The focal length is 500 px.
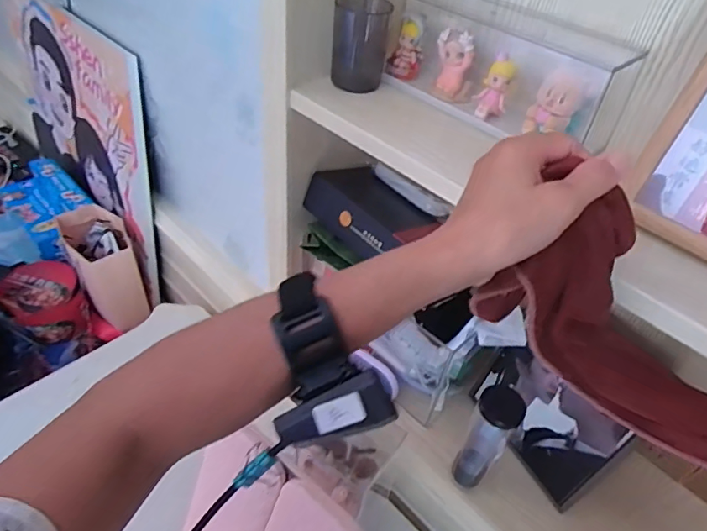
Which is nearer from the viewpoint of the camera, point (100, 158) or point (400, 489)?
point (400, 489)

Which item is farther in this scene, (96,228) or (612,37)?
(96,228)

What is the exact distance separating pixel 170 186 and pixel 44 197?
0.340m

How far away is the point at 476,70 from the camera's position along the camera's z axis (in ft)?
1.893

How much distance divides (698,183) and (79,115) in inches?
42.24

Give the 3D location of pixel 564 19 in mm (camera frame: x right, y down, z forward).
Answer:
(213, -248, 502)

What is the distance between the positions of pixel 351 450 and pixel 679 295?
433 millimetres

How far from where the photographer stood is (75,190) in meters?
1.151

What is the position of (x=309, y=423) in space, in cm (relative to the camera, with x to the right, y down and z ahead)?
(-2.6, 9.3, 29.6)

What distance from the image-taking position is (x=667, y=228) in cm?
41.5

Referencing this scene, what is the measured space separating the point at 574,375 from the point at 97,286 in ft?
3.079

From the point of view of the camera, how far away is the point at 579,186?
29.6cm

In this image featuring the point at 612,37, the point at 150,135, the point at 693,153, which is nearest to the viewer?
the point at 693,153

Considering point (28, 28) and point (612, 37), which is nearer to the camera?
point (612, 37)

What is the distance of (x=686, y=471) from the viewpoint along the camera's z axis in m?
0.623

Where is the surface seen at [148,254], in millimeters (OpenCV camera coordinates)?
(-435, -24, 1055)

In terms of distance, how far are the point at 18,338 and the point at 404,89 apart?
3.096 feet

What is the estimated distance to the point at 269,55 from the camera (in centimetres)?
57.3

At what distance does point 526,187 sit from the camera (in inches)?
11.78

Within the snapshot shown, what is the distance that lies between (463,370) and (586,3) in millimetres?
490

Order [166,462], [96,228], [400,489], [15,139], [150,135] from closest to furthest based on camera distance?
[166,462] → [400,489] → [150,135] → [96,228] → [15,139]

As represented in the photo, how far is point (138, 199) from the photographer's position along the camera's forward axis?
999 mm

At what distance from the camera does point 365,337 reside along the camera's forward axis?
0.312 metres
